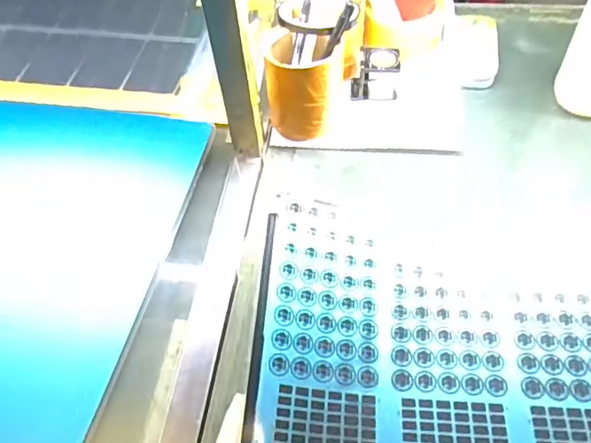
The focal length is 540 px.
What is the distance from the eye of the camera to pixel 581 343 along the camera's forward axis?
451 millimetres

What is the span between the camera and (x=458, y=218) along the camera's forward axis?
0.533m

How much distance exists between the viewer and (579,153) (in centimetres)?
59.0

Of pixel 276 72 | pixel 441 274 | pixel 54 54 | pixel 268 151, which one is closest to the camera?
pixel 441 274

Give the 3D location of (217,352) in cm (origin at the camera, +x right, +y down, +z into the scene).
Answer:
(-6.7, 11.2, 46.3)

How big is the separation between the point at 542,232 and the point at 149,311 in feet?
1.243

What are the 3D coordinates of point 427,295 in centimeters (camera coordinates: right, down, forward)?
(11.8, 6.6, 48.4)

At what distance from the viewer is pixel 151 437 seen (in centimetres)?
42.7

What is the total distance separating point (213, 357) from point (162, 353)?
0.047m

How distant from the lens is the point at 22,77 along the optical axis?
0.679 meters

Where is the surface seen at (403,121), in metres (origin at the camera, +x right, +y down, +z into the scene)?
(0.124, -0.115, 0.624)

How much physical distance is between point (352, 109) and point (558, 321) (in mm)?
316

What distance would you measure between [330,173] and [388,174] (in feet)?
0.201

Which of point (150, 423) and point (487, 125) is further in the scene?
point (487, 125)

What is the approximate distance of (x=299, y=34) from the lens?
57.1cm

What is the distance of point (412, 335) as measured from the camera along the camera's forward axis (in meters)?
0.462

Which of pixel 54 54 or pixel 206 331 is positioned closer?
pixel 206 331

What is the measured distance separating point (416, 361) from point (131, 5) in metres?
0.619

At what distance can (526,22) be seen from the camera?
28.45 inches

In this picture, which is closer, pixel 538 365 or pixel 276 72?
pixel 538 365

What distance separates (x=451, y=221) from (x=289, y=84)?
8.30 inches

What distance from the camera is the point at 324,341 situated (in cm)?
44.8

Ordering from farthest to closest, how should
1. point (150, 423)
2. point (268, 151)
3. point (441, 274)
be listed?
1. point (268, 151)
2. point (441, 274)
3. point (150, 423)
